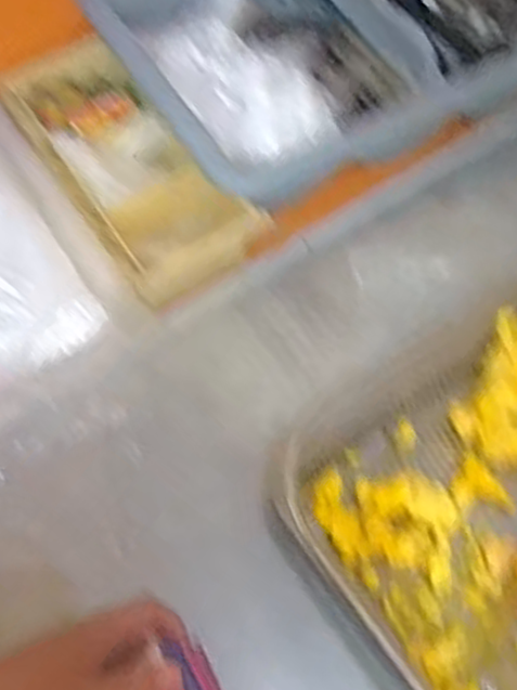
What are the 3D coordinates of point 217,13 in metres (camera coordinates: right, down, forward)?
(-0.036, -0.286, 0.712)

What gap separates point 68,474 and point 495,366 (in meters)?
0.324

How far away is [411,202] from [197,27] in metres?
0.233

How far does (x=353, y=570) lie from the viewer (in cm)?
54.0

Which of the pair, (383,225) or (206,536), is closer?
(206,536)

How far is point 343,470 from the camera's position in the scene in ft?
1.882

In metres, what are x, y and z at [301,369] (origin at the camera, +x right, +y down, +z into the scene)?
(0.033, 0.019, 0.630)

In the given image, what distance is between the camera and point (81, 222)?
0.634m

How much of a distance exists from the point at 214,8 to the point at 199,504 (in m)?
0.426

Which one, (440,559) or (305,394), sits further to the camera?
(305,394)

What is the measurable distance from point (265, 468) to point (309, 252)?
0.194m

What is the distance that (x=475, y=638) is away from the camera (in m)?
0.535

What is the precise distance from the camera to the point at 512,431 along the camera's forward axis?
599 mm

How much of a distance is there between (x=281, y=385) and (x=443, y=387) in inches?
4.76

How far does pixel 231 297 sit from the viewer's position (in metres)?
0.651

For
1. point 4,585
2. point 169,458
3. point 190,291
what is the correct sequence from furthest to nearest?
point 190,291 > point 169,458 > point 4,585

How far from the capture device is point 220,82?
0.684m

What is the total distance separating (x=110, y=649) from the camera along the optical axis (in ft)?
1.417

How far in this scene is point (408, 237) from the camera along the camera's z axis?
69.2 centimetres

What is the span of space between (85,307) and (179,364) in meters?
0.083

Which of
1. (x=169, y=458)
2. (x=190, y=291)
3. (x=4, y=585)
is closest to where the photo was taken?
(x=4, y=585)

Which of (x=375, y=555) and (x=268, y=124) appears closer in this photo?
(x=375, y=555)

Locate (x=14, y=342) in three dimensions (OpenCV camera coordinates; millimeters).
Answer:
(-179, -1, 590)
